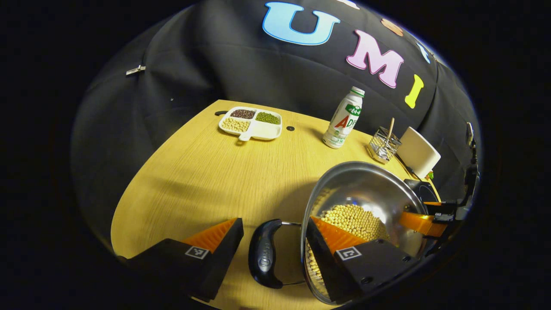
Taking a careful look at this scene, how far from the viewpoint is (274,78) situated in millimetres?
473

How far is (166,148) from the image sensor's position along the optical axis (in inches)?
8.66

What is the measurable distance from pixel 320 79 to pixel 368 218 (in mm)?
590

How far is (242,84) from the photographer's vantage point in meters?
0.468

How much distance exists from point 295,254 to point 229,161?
8.13 inches

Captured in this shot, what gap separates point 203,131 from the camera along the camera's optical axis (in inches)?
11.54

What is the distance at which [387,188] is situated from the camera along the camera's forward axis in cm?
19.8

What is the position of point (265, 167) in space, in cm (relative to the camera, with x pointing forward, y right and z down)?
(25.6, -1.7, 2.0)

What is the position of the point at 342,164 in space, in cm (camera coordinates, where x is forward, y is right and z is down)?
(18.7, 9.9, 1.1)

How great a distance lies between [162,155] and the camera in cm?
20.3

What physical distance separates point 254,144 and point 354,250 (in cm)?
28.4

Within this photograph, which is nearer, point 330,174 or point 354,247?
point 354,247

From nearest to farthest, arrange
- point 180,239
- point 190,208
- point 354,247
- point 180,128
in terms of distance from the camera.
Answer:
1. point 354,247
2. point 180,239
3. point 190,208
4. point 180,128

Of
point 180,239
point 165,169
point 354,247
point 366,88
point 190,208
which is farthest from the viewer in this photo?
point 366,88

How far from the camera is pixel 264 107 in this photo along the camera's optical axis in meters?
0.503

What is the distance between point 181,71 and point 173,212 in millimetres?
590

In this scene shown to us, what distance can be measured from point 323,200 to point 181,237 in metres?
0.213

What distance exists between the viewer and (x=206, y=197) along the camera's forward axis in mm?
176

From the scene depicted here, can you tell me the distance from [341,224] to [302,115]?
0.474 metres

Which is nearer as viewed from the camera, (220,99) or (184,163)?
(184,163)

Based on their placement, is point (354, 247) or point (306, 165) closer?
point (354, 247)

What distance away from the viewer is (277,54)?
396 millimetres

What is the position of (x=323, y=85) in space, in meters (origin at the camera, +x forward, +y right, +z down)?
(0.499, 0.210, -0.362)
